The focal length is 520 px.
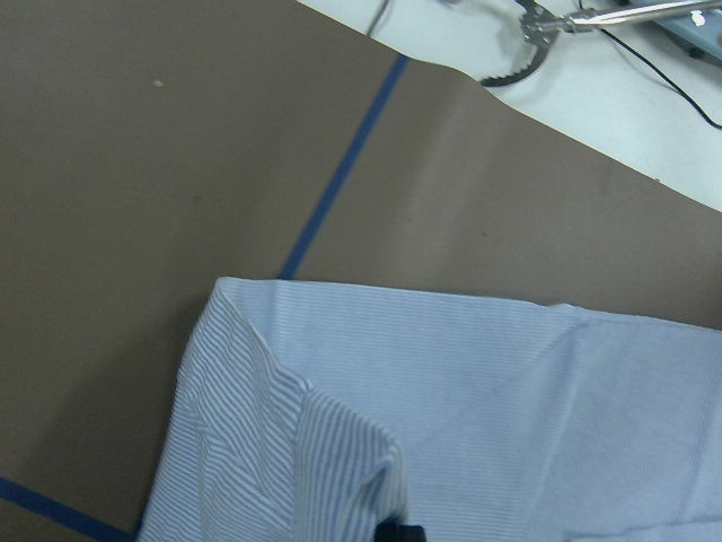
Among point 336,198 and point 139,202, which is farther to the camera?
point 336,198

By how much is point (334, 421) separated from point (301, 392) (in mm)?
78

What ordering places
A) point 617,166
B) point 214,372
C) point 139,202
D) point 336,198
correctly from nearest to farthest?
point 214,372 → point 139,202 → point 336,198 → point 617,166

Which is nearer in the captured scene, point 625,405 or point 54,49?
point 54,49

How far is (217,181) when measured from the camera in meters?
0.35

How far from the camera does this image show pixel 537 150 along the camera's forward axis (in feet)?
1.36

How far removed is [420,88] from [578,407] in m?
0.26

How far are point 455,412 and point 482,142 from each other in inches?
8.01

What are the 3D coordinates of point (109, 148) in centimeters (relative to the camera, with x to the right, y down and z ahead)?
(-16.5, -8.2, 34.4)

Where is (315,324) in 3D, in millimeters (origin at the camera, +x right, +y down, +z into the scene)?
(-31, 33, 348)

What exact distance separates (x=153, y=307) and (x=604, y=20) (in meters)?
0.47

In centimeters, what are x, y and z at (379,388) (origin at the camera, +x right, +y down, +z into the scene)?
(1.2, 7.6, 34.8)

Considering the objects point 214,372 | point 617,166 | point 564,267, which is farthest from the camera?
point 617,166

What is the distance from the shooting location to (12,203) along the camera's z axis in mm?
324

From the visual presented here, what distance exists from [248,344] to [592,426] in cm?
24.9

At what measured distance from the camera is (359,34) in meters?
0.40

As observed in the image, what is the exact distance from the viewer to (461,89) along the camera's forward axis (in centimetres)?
41.1

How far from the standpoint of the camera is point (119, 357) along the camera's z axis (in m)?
0.32

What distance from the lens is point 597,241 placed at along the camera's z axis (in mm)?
408

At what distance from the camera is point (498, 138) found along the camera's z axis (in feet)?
1.34

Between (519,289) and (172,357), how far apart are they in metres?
0.24

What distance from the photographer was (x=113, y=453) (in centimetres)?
30.7

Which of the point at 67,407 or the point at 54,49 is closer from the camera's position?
the point at 67,407
